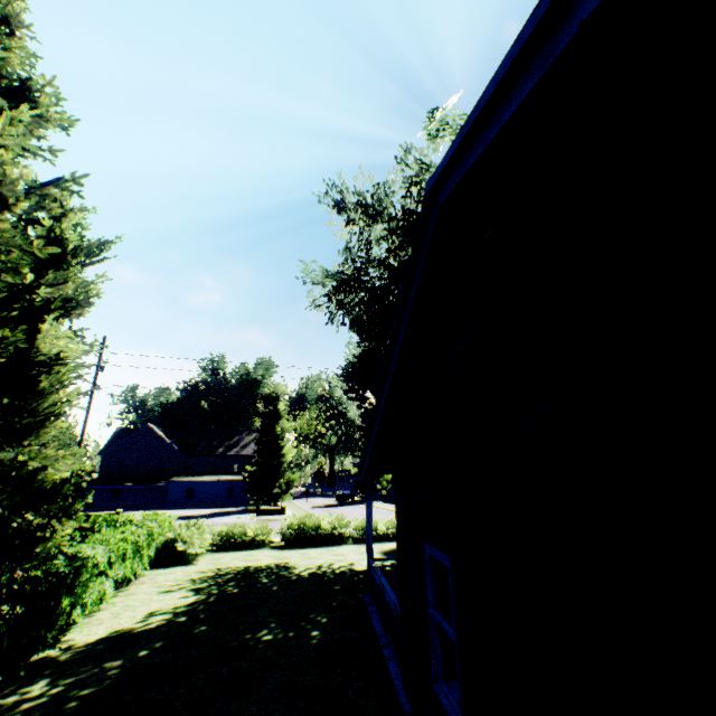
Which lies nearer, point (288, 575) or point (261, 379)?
point (288, 575)

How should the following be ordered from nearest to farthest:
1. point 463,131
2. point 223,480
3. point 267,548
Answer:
point 463,131, point 267,548, point 223,480

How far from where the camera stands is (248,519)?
32031 mm

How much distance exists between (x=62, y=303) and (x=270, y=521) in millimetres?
25795

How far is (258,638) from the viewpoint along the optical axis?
834 cm

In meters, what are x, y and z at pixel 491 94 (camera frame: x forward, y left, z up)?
(1.85, -0.69, 1.36)

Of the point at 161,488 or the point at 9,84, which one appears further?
the point at 161,488

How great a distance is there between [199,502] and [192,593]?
39913mm

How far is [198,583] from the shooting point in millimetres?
12766

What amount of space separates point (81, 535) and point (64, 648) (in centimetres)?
1242

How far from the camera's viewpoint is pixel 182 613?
9.91 meters

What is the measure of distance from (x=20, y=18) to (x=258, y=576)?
17209 millimetres

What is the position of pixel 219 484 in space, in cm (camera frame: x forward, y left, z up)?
(4800, 1852, -1702)

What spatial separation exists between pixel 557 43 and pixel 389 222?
65.4ft

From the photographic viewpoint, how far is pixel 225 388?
2945 inches

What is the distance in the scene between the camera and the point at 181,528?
17047 millimetres

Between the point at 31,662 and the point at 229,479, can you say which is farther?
the point at 229,479

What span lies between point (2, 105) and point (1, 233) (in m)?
2.33

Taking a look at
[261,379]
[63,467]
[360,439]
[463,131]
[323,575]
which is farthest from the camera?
[261,379]

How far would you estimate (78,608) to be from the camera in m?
8.57

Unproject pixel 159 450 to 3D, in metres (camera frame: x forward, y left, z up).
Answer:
(51.75, 28.71, -13.34)

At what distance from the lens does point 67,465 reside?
9734mm

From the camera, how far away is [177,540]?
53.1 ft
